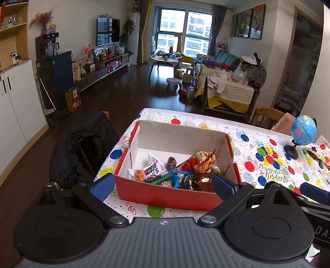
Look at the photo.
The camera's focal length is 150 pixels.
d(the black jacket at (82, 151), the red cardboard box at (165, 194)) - 44.8 cm
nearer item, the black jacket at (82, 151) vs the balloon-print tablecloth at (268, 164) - the balloon-print tablecloth
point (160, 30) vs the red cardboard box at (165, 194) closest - the red cardboard box at (165, 194)
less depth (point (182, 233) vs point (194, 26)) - point (182, 233)
